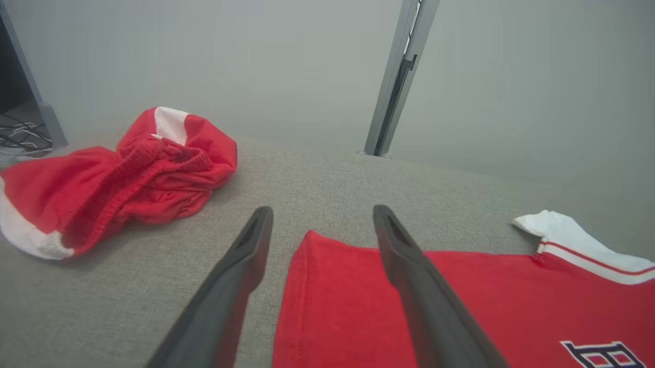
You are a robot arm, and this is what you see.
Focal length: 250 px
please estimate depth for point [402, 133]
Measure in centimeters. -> 68.0 centimeters.
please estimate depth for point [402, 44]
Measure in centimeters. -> 55.7 centimeters.
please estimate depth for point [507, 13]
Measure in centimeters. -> 50.7 centimeters.
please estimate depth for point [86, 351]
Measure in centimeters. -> 14.2 centimeters.
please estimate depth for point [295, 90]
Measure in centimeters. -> 62.2 centimeters.
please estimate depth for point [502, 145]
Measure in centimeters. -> 68.0 centimeters.
